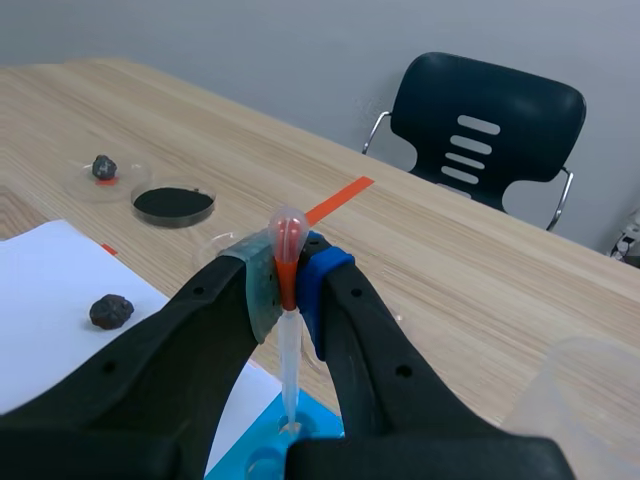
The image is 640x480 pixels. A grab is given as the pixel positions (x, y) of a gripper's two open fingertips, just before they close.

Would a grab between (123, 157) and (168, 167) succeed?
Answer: No

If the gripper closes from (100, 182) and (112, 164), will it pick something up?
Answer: Yes

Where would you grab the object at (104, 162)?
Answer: [[82, 176], [127, 170]]

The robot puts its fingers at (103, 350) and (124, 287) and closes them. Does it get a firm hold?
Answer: Yes

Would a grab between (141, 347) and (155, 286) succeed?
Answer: No

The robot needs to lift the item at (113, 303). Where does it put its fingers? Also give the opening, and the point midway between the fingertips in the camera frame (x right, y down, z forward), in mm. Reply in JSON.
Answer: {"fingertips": [[88, 342], [135, 292]], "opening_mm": 54, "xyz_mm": [-164, 60, 298]}

